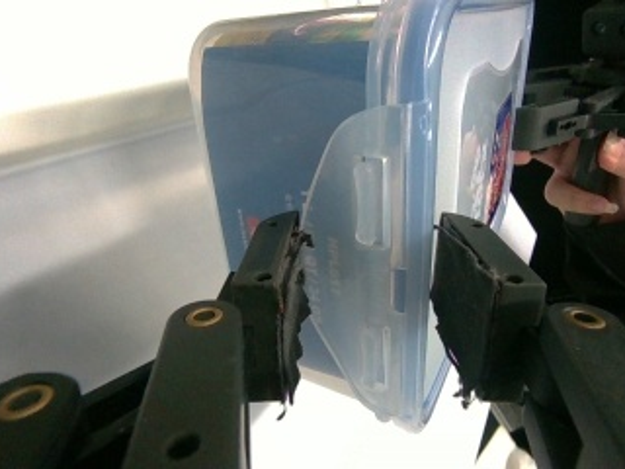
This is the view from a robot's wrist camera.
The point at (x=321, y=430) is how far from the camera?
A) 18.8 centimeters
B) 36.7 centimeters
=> A
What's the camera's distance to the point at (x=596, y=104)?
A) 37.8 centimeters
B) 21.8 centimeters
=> B
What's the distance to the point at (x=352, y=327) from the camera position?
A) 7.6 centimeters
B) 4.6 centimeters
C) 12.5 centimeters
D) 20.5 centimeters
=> C
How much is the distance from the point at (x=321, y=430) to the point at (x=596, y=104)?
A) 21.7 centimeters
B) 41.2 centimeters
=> A
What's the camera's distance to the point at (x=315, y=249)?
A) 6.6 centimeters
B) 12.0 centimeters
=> B
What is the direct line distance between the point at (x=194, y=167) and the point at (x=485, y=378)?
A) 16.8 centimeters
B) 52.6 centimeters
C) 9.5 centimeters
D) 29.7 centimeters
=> A
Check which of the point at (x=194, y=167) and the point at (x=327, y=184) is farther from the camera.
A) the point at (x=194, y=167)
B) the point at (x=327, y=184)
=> A
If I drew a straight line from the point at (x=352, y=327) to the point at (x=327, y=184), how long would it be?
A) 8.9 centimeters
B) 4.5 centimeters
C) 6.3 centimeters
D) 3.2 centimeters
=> B
